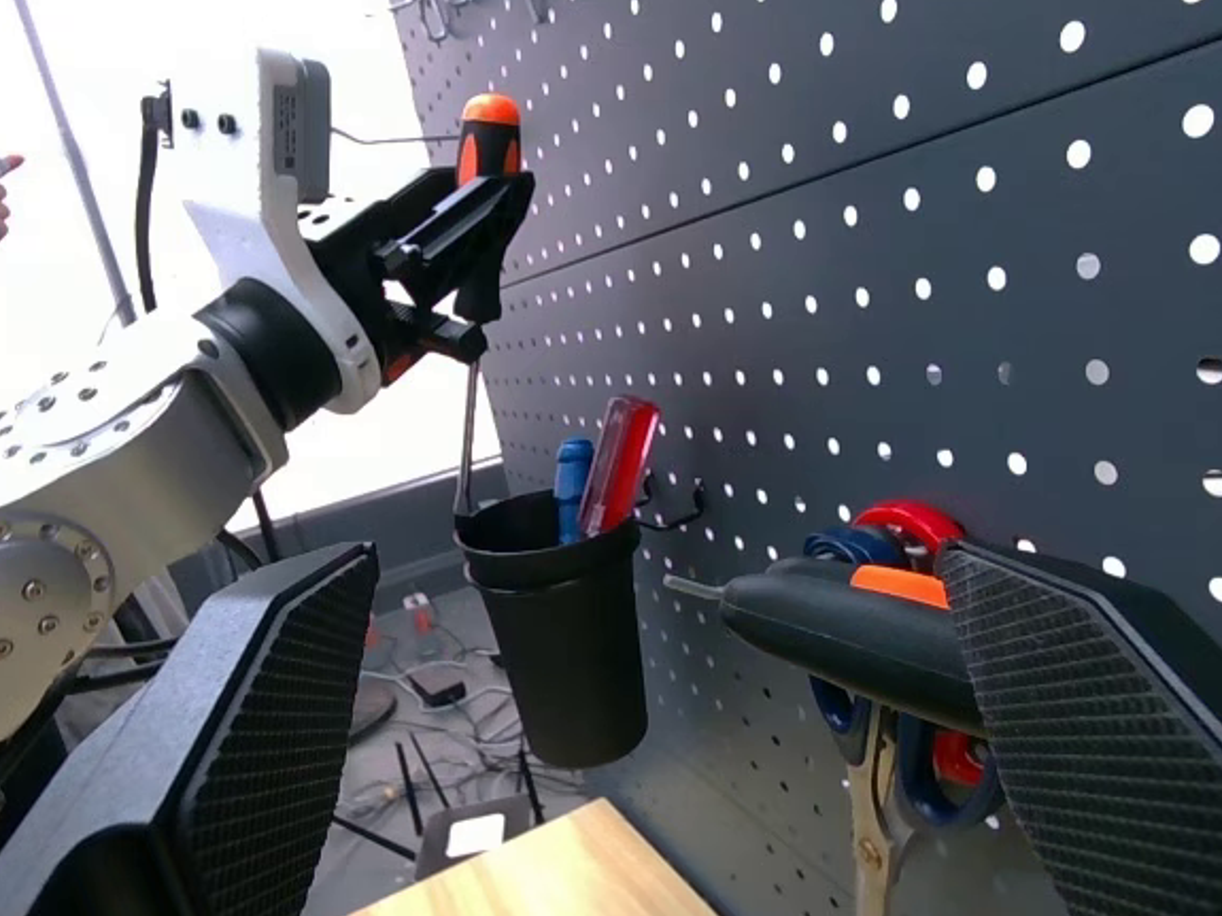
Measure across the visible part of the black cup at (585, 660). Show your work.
True size ≈ 12.7 cm
Opposite edges: (536, 493), (614, 758)
Size in the image = √((614 − 536)² + (758 − 493)²) = 276 px
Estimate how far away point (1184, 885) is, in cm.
6.6
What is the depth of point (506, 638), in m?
0.363
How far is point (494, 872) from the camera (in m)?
0.589
